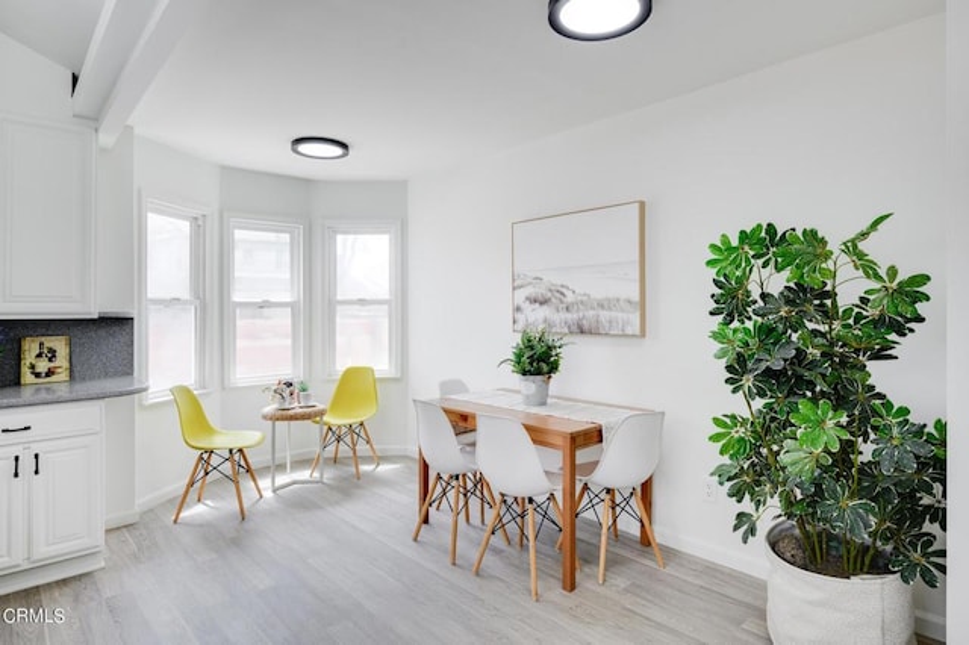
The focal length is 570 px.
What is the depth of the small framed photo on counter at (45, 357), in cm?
334.9
